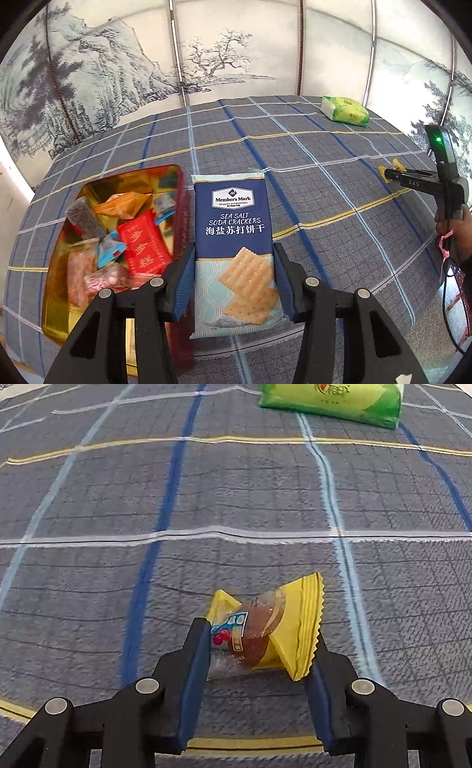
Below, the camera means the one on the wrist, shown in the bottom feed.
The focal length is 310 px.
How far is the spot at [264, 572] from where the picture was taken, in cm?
15.6
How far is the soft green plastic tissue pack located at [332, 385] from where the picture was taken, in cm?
22.5
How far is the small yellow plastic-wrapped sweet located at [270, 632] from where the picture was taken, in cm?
10.5
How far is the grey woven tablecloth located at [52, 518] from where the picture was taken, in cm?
19.0
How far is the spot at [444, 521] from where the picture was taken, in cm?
17.1
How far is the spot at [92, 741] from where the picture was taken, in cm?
6.7
